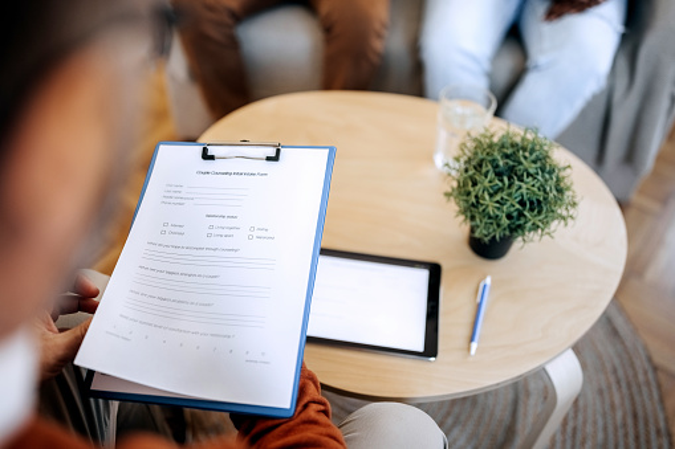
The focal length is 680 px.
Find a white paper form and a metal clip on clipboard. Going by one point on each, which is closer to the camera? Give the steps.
White paper form: pixel (214, 277), depth: about 71.5 cm
Metal clip on clipboard: pixel (243, 150), depth: about 79.3 cm
Comparison: 71.5 < 79.3
Closer to the camera: white paper form
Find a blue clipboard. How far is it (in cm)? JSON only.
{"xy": [220, 156], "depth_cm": 79.1}
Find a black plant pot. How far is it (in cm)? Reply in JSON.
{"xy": [490, 247], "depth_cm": 89.9}
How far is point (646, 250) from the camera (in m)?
1.420
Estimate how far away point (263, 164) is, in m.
0.785
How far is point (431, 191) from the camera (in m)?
1.017
